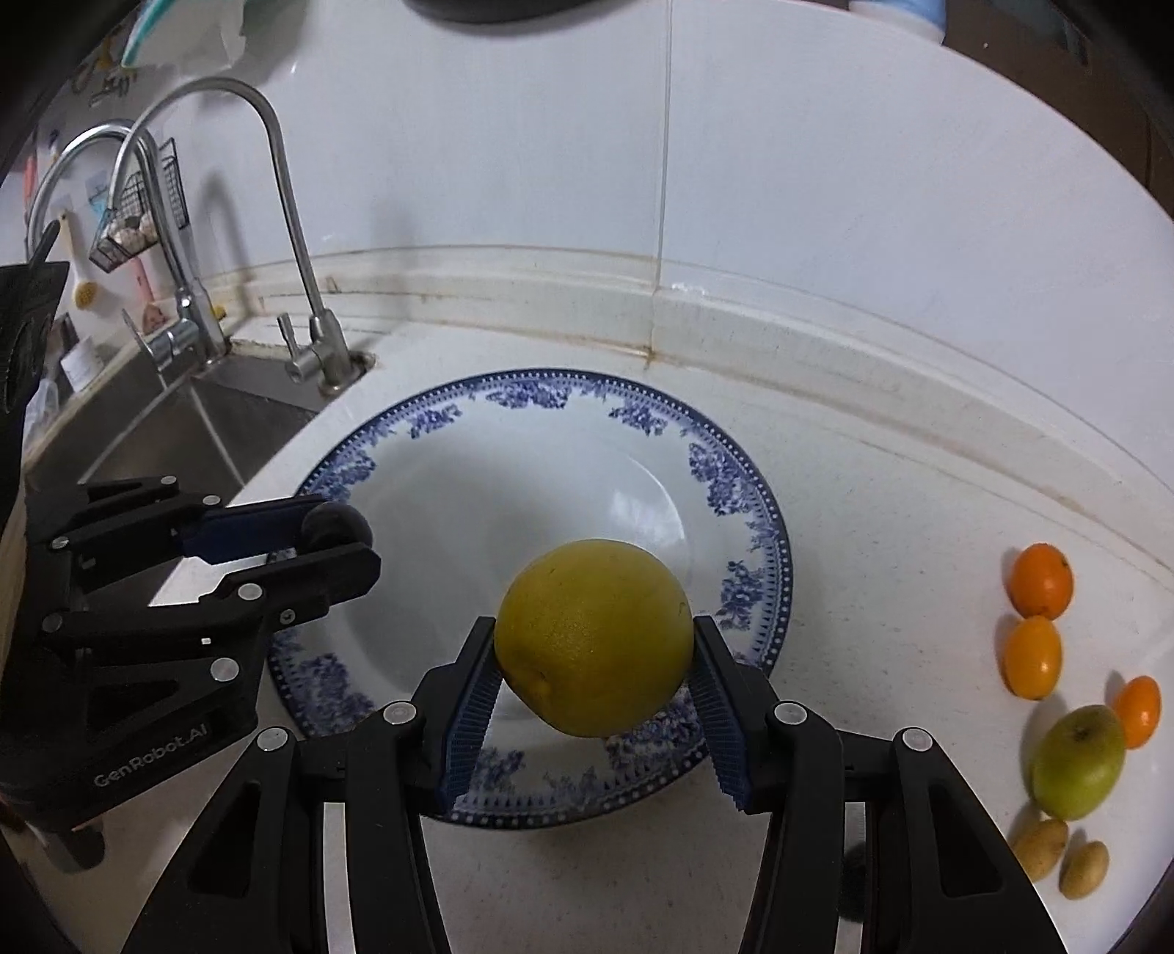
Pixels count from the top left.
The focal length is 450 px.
1. I need the width of the big yellow fruit seen at (593, 634).
4.7 cm
2. Guess how far the blue-and-white patterned plate seen at (486, 472) is from the lens.
20.5 cm
3. Report the point-to-point distance between the blue-and-white patterned plate seen at (486, 472) and the big yellow fruit seen at (593, 634).
12.9 cm
4. What is the depth value of the big yellow fruit seen at (593, 634)?
9.3 cm
